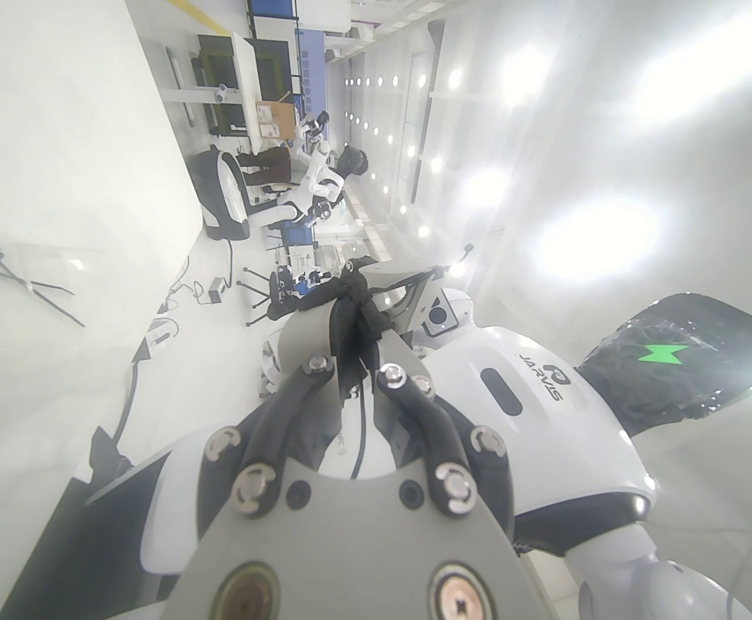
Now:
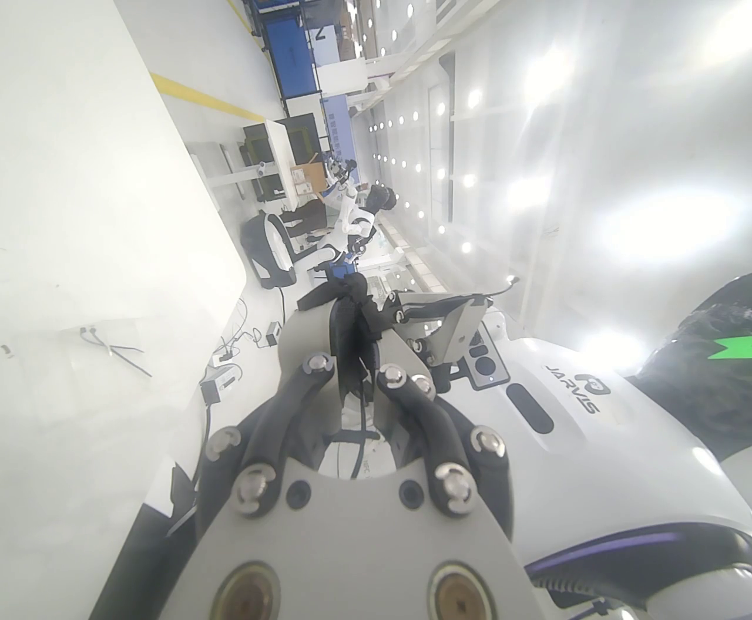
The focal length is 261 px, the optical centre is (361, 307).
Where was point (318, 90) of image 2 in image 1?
[294, 17]
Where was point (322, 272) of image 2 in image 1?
[276, 231]
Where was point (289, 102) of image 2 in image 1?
[257, 20]
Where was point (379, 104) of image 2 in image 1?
[359, 56]
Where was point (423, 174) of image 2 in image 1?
[394, 147]
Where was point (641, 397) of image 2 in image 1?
[590, 389]
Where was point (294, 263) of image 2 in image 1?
[248, 215]
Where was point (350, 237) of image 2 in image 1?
[315, 198]
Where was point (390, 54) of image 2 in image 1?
[379, 1]
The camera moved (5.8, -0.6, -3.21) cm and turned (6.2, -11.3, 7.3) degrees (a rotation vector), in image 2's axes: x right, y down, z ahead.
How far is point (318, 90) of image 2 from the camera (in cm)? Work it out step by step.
Match in image 1: (294, 17)
Lens distortion: small
Corrected for the turn = (294, 17) rotated by (-6.2, 11.3, -7.3) degrees = (321, 89)
Shift in x = 321 - 318 = 3 px, too small to triangulate
Estimated depth ~ 505.4 cm
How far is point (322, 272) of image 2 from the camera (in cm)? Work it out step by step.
Match in image 1: (276, 231)
Lens distortion: small
Corrected for the turn = (276, 231) rotated by (-6.2, 11.3, -7.3) degrees = (325, 271)
Shift in x = 325 - 322 = 3 px, too small to triangulate
Estimated depth ~ 424.5 cm
